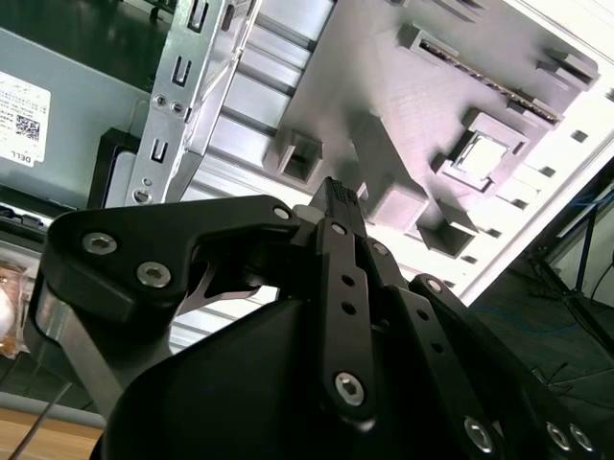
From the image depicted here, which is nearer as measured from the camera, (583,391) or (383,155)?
(383,155)

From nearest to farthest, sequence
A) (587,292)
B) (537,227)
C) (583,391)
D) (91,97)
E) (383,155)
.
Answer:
(91,97), (383,155), (537,227), (587,292), (583,391)

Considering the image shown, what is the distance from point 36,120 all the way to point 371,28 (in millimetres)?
235

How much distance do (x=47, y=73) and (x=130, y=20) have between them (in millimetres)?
144

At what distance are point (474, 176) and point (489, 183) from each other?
1.8 centimetres

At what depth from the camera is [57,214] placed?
0.639ft

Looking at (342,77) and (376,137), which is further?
(342,77)

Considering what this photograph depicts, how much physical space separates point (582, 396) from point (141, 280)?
8.629 feet

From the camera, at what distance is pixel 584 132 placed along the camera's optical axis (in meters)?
0.346

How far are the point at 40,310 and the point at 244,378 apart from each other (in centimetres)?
4.7

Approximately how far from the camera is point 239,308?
0.452 meters

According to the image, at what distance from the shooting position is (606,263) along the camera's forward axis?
1.331 meters

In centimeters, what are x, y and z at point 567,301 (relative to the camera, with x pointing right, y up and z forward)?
(78.4, -22.1, 112.7)

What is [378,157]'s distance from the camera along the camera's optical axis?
263 mm

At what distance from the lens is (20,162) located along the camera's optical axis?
186mm

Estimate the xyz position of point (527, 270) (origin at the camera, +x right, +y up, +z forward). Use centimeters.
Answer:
(87.5, -17.0, 149.1)

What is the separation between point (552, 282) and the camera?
119.0 centimetres

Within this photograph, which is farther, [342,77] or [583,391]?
[583,391]

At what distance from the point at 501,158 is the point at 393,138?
0.323 ft

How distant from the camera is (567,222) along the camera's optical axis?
125.3cm

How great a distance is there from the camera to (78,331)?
0.072 metres

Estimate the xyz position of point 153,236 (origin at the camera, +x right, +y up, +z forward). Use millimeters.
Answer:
(-34, -2, 84)

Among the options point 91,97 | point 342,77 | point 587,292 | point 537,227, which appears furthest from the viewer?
point 587,292
